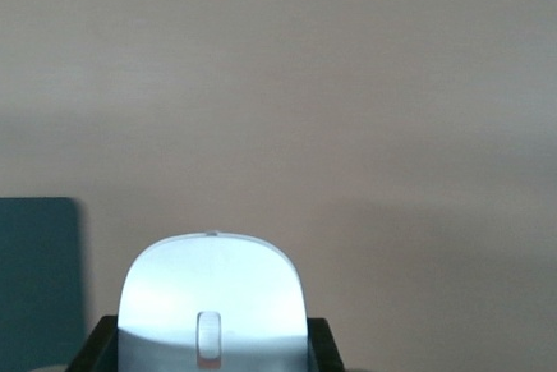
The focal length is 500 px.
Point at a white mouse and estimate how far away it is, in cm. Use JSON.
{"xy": [212, 344], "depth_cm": 13.7}
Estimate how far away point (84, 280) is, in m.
0.347
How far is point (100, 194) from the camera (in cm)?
33.9
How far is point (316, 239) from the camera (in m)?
0.318
